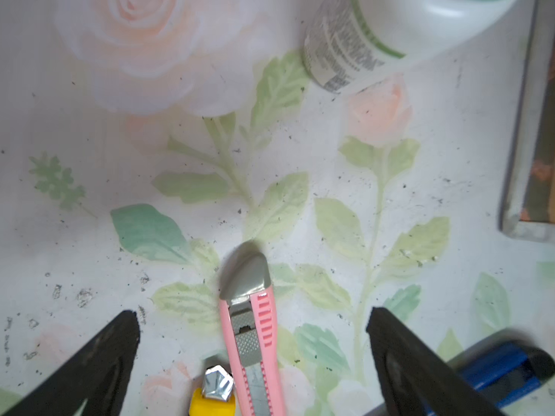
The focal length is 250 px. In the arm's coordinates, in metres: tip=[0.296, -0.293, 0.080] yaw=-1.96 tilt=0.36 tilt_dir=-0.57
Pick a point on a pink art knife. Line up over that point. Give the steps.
Pink art knife: at (257, 341)
Where the gripper would land: (249, 258)
Offset right in the picture: about 0.004 m
Offset up in the picture: about -0.046 m
Picture right, in the arm's axes = (cos(yaw), sin(yaw)) = (cos(-1.96), sin(-1.96)) = (-0.379, -0.925)
Picture up, in the arm's axes = (-sin(yaw), cos(yaw)) = (0.925, -0.379)
Move = offset right * picture right + offset up * picture up = 0.004 * (-0.379, -0.925) + (-0.046) * (0.925, -0.379) = (-0.044, 0.014) m
Goal = tip + move = (0.296, -0.293) + (-0.044, 0.014) = (0.252, -0.279) m
Distance to move = sqrt((-0.044)^2 + 0.014^2) = 0.046 m
Already lined up (within 0.02 m)? 0.046 >= 0.02, so no
